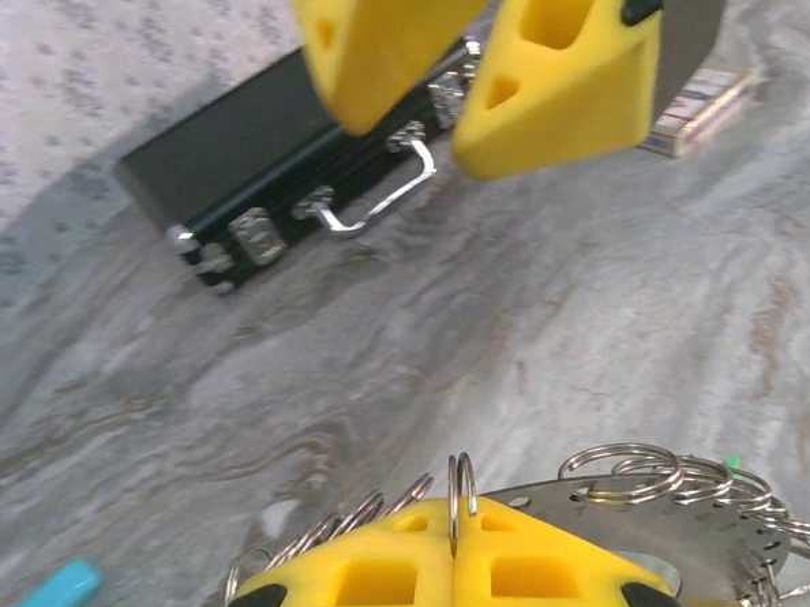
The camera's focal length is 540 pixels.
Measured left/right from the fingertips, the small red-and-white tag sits 6.8 inches right.
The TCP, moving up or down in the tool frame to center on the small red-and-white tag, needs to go 2.0 inches up.
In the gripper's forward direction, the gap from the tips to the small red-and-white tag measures 13.0 inches.
